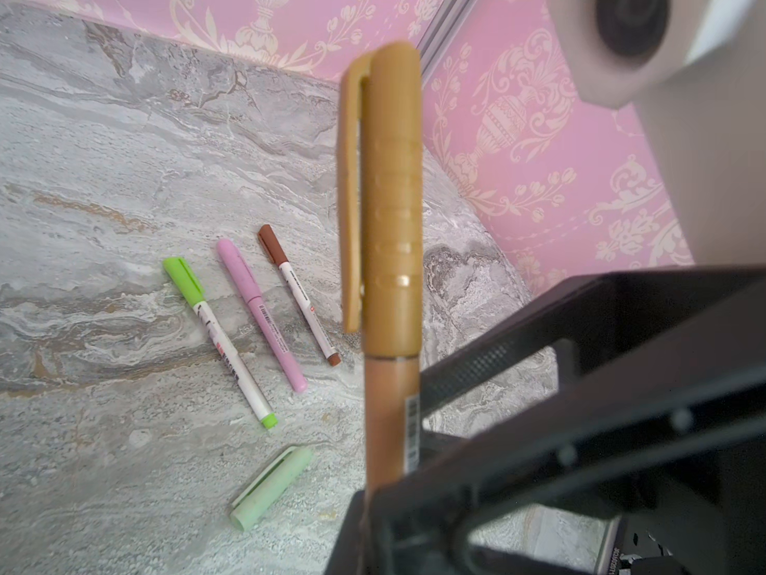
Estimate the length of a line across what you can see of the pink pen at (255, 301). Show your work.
Actual size ~ 13.9 cm
Edge pixels: (222, 239), (303, 391)
Apparent size = sqrt((303 - 222)**2 + (391 - 239)**2) = 172 px
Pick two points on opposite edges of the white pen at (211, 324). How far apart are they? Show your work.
Actual size ~ 14.1 cm
Edge pixels: (170, 257), (274, 425)
Apparent size = sqrt((274 - 170)**2 + (425 - 257)**2) = 198 px
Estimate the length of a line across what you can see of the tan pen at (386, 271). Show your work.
Actual size ~ 1.6 cm
Edge pixels: (341, 271), (422, 271)
Apparent size = 422 - 341 = 81 px
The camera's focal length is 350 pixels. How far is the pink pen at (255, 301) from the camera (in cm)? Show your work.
Depth = focal length * actual size / apparent size = 350 * 13.9 / 172 = 28.3 cm
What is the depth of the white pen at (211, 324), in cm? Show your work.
Depth = focal length * actual size / apparent size = 350 * 14.1 / 198 = 24.9 cm
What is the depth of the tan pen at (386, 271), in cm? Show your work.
Depth = focal length * actual size / apparent size = 350 * 1.6 / 81 = 6.9 cm
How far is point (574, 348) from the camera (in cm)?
9.9
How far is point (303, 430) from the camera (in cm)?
26.3
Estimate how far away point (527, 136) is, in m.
0.621
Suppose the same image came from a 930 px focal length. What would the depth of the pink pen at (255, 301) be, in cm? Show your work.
Depth = focal length * actual size / apparent size = 930 * 13.9 / 172 = 75.2 cm
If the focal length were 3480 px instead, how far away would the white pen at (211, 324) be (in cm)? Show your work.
Depth = focal length * actual size / apparent size = 3480 * 14.1 / 198 = 247.8 cm
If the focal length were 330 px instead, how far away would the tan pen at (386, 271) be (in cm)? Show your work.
Depth = focal length * actual size / apparent size = 330 * 1.6 / 81 = 6.5 cm
